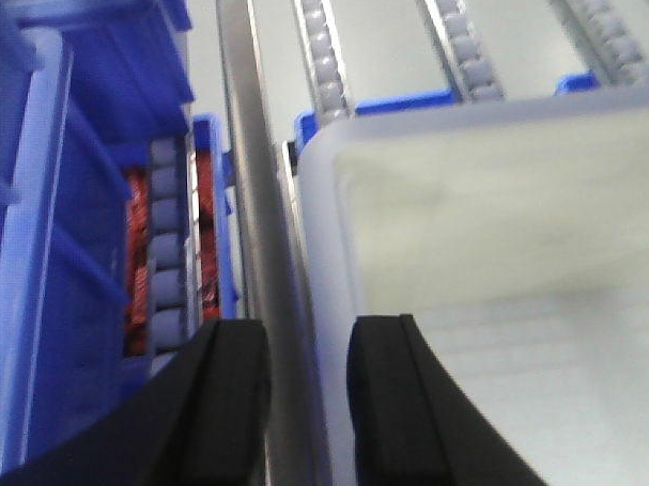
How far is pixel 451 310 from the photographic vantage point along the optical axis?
0.408 metres

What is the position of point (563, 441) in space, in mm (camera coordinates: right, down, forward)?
(159, 132, 370)

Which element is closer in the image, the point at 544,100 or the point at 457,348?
the point at 544,100

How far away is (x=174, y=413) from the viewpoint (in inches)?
3.09

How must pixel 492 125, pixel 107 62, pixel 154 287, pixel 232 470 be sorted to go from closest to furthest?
1. pixel 232 470
2. pixel 492 125
3. pixel 107 62
4. pixel 154 287

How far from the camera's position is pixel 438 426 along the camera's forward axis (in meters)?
0.079

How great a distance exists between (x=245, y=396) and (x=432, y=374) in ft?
0.106

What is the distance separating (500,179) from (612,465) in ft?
0.778

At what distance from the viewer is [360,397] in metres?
0.098

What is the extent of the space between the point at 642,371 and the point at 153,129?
16.98 inches

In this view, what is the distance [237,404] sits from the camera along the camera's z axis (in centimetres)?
8.8

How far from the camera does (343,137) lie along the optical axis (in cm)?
21.8

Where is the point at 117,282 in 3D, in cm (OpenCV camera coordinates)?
(-15.7, 3.0, 40.1)

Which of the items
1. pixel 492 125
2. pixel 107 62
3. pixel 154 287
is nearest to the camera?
pixel 492 125

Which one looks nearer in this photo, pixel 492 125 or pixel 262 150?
pixel 492 125

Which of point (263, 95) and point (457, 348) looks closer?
point (457, 348)

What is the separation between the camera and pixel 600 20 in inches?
22.50

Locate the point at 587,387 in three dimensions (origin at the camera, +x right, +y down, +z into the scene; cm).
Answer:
(18.3, 10.0, 38.5)

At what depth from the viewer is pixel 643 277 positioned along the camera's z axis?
0.388 metres

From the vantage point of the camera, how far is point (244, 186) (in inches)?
16.75

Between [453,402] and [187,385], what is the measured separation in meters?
0.042

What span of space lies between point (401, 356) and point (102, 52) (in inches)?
13.84
